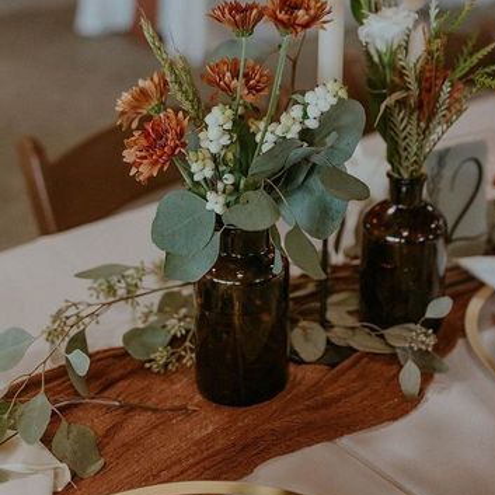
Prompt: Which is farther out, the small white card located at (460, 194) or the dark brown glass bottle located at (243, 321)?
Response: I'd go with the small white card.

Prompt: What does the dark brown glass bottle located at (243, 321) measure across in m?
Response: Just about 0.08 metres.

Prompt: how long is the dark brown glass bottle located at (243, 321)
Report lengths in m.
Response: 0.15 metres, roughly.

